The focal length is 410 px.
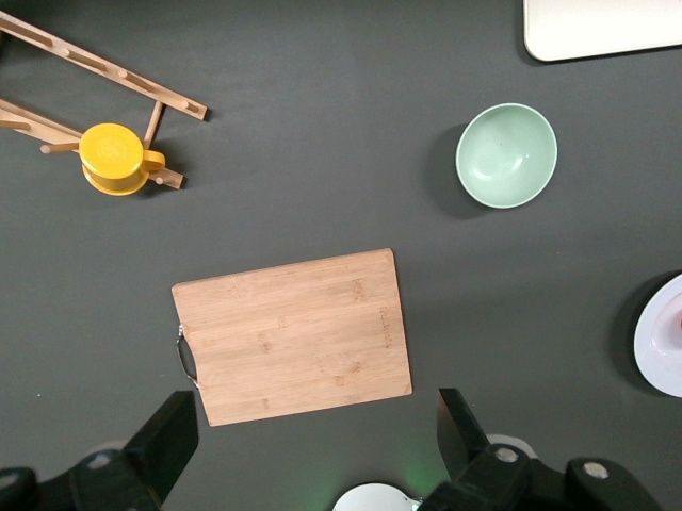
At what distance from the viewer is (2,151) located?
0.573 meters

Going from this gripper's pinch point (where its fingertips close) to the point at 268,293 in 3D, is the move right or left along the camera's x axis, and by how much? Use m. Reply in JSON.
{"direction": "left", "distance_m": 0.103}

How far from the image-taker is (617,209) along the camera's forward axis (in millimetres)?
616

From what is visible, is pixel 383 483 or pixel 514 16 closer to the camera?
pixel 514 16

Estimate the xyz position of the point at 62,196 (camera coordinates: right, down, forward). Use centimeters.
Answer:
(-40.6, -9.2, 58.9)

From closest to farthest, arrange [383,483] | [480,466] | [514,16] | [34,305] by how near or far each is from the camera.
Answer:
[480,466] → [514,16] → [34,305] → [383,483]

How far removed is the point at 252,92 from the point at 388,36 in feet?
0.658

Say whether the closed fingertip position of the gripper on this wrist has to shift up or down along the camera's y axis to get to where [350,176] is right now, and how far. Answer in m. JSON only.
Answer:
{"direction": "up", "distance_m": 0.183}

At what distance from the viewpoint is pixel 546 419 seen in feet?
2.257

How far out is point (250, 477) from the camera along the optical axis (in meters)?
0.696

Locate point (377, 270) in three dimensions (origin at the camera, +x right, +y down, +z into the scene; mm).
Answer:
(49, 16, 610)

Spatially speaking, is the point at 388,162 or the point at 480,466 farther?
the point at 388,162

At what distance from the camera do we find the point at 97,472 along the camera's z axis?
0.328 ft

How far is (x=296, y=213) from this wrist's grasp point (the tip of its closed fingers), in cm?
46.3

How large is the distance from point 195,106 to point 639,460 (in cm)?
91.3

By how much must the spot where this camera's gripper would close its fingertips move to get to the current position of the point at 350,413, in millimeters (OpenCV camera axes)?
(20, 190, 511)

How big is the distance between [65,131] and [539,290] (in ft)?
2.329

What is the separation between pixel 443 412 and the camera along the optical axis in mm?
139

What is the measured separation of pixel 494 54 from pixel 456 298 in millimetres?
353

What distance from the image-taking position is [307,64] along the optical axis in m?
0.562

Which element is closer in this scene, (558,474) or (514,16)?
(558,474)

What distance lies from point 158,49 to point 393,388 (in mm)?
598

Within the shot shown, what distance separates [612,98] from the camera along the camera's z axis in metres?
0.582

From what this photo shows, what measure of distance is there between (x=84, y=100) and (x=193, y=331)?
35.8 centimetres

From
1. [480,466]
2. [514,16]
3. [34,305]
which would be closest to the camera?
[480,466]

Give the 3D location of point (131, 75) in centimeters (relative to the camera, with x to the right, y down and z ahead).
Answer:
(-24.1, -21.0, 46.4)

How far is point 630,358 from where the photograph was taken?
2.190 ft
